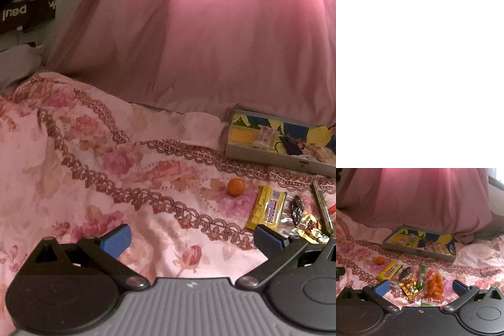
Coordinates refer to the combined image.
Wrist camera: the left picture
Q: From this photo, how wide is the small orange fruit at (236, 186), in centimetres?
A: 3.4 cm
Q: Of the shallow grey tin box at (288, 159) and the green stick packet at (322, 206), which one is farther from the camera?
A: The shallow grey tin box
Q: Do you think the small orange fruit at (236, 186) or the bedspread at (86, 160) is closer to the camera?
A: The small orange fruit
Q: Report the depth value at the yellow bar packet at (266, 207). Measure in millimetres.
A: 314 mm
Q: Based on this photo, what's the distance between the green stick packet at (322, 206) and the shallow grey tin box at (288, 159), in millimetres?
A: 131 mm
